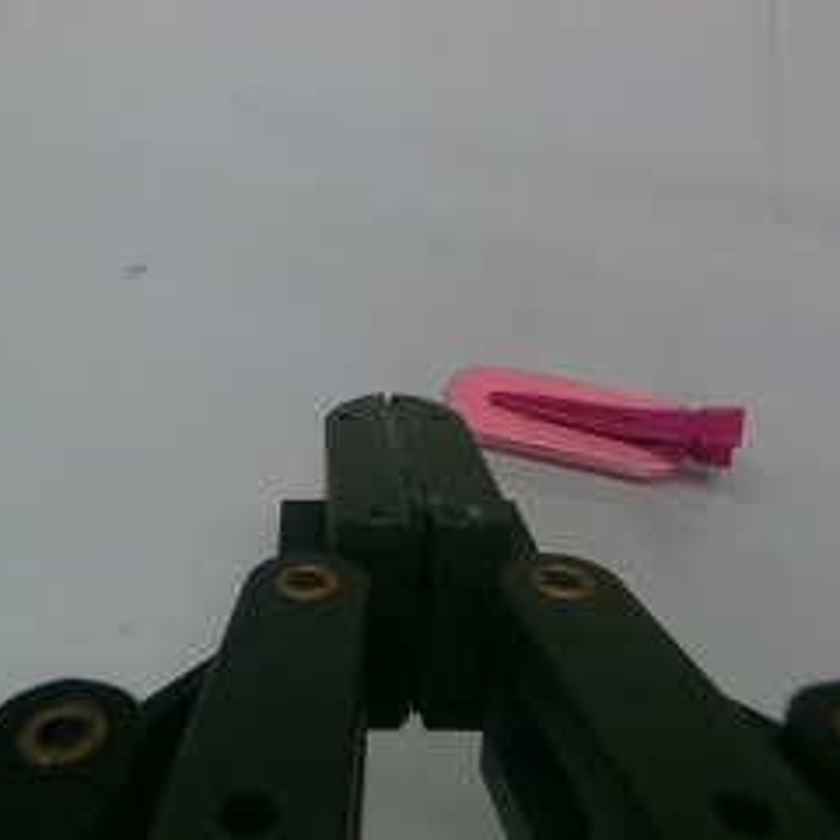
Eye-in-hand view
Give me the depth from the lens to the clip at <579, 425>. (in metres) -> 0.142 m.
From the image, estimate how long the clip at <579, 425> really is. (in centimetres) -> 5.1 cm.
